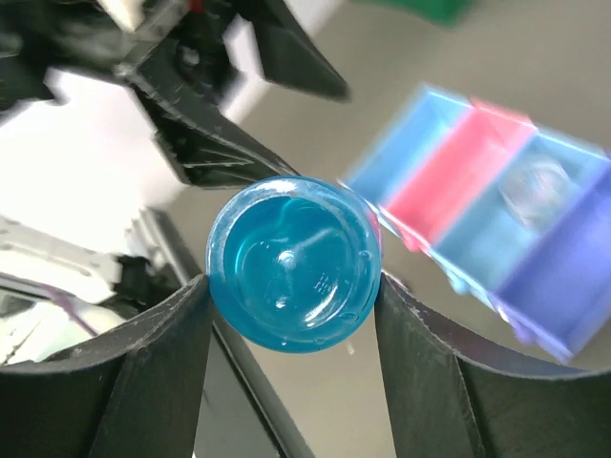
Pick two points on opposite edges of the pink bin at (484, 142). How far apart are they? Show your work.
True span ≈ 17.6 cm
Edges: (402, 233), (508, 111)
Span in pixels = √((508 - 402)² + (233 - 111)²) = 162 px
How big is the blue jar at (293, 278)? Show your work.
True span ≈ 6.4 cm
Edges: (293, 176), (293, 352)
Span in pixels = 352 - 176 = 176 px
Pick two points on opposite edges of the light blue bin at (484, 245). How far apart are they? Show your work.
True span ≈ 18.4 cm
Edges: (452, 286), (576, 140)
Span in pixels = √((576 - 452)² + (286 - 140)²) = 192 px
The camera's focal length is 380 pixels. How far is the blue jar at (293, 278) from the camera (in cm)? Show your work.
Distance from the camera = focal length × true span / span in pixels = 380 × 6.4 / 176 = 13.8 cm
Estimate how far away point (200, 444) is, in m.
0.532
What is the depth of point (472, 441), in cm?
6.5
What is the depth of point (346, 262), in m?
0.136
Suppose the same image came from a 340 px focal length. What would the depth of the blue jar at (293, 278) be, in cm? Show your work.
Distance from the camera = focal length × true span / span in pixels = 340 × 6.4 / 176 = 12.4 cm
